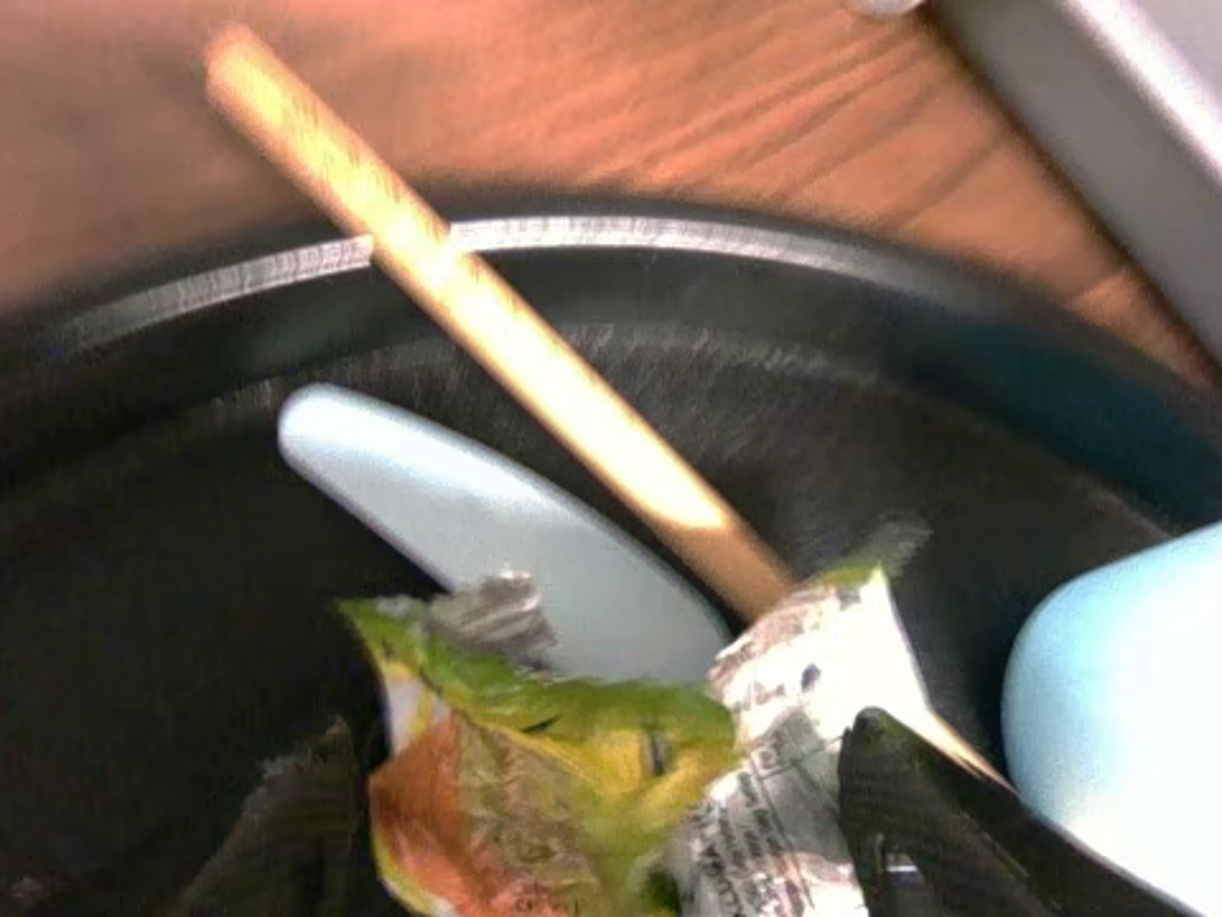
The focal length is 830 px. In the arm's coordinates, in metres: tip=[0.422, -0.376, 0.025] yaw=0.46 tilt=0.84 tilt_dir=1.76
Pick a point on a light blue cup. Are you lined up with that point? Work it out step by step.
Light blue cup: at (1207, 676)
Spot straight below the gripper: (591, 751)
Gap right in the picture ≈ 0.072 m
Gap up in the picture ≈ 0.009 m
Picture right, in the arm's axes = (cos(yaw), sin(yaw)) = (cos(0.46), sin(0.46)) = (0.896, 0.444)
Picture up, in the arm's axes = (-sin(yaw), cos(yaw)) = (-0.444, 0.896)
Move = gap right * picture right + gap up * picture up = 0.072 * (0.896, 0.444) + 0.009 * (-0.444, 0.896) = (0.061, 0.040) m
New position = tip + move = (0.422, -0.376) + (0.061, 0.040) = (0.483, -0.336) m
Distance to move = sqrt(0.061^2 + 0.040^2) = 0.073 m
Lined up (within 0.02 m)? 0.073 >= 0.02, so no
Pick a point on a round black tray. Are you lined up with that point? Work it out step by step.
Round black tray: at (70, 561)
Spot straight below the gripper: (591, 751)
Gap right in the picture ≈ -0.064 m
Gap up in the picture ≈ 0.023 m
Picture right, in the arm's axes = (cos(yaw), sin(yaw)) = (cos(0.46), sin(0.46)) = (0.896, 0.444)
Picture up, in the arm's axes = (-sin(yaw), cos(yaw)) = (-0.444, 0.896)
Move = gap right * picture right + gap up * picture up = -0.064 * (0.896, 0.444) + 0.023 * (-0.444, 0.896) = (-0.068, -0.008) m
New position = tip + move = (0.422, -0.376) + (-0.068, -0.008) = (0.354, -0.384) m
Distance to move = sqrt((-0.068)^2 + (-0.008)^2) = 0.068 m
Lined up (within 0.02 m)? 0.068 >= 0.02, so no
